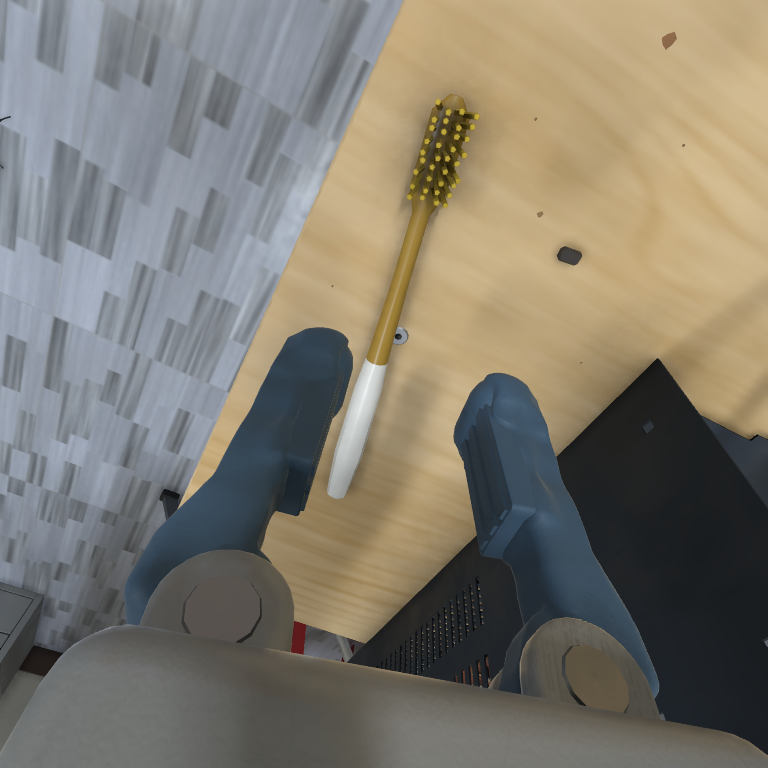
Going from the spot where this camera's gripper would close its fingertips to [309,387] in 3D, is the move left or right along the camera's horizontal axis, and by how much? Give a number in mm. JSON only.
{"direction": "left", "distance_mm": 21}

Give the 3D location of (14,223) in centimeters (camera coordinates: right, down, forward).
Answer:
(-69.7, -30.3, 93.0)

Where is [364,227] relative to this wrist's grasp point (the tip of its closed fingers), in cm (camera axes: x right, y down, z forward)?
(-1.2, -5.7, 5.1)

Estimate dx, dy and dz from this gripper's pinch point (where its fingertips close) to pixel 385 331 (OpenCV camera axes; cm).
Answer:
(-0.5, -2.2, 6.7)

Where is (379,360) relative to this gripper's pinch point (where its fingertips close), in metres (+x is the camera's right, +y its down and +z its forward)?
(-0.007, -0.011, 0.075)

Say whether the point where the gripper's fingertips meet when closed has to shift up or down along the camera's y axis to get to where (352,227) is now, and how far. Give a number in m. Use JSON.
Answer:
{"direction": "up", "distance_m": 0.057}

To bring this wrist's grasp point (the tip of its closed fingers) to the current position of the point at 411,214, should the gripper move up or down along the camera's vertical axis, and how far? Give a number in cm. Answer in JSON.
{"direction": "up", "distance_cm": 5.9}

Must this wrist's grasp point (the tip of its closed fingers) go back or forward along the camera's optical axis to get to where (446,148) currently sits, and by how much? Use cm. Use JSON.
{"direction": "forward", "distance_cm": 3.0}

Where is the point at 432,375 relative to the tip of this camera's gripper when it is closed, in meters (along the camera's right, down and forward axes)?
(0.015, -0.005, 0.087)

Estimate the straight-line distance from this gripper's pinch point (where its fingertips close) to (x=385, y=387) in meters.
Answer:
0.092

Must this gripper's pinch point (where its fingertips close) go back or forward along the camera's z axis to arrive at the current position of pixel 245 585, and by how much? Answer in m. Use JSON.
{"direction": "back", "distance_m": 0.059}

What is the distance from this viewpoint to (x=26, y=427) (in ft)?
4.074

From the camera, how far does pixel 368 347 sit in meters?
0.203

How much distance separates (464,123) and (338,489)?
0.168 metres

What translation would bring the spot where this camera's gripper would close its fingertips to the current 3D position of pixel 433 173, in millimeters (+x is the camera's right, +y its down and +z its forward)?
(10, -69, 35)

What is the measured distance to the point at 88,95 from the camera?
0.797 m

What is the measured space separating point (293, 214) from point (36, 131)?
0.444 meters

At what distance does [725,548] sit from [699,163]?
0.118 meters

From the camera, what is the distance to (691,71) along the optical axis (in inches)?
5.60

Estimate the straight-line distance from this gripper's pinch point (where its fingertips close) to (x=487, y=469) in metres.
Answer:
0.030
